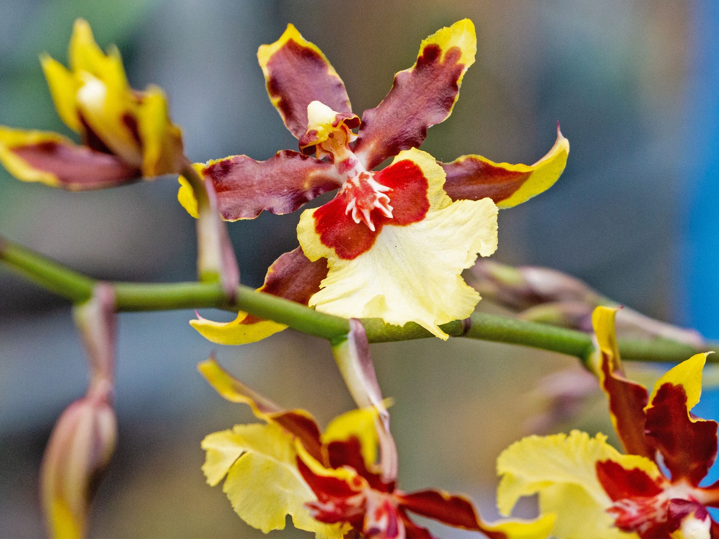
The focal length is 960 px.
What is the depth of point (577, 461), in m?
0.143
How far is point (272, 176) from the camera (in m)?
0.139
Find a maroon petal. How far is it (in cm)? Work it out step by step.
Pixel: (620, 387)
Edges: (597, 307), (642, 455)
Size in the image = √((642 − 597)² + (455 − 307)²) = 155 px
True size ≈ 2.2 cm
Depth = focal length × true size ÷ size in the image = 960 × 2.2 ÷ 155 = 13.6 cm
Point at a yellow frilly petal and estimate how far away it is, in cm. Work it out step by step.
Pixel: (409, 261)
Edges: (310, 305), (495, 221)
Size in the image = √((495 − 310)² + (305 − 221)²) = 203 px
True size ≈ 2.8 cm
Depth = focal length × true size ÷ size in the image = 960 × 2.8 ÷ 203 = 13.2 cm
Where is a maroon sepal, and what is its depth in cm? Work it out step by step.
Pixel: (269, 182)
Edges: (216, 188), (341, 178)
Size in the image = √((341 − 216)² + (188 − 178)²) = 125 px
True size ≈ 1.8 cm
Depth = focal length × true size ÷ size in the image = 960 × 1.8 ÷ 125 = 13.8 cm
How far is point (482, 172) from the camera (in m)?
0.141
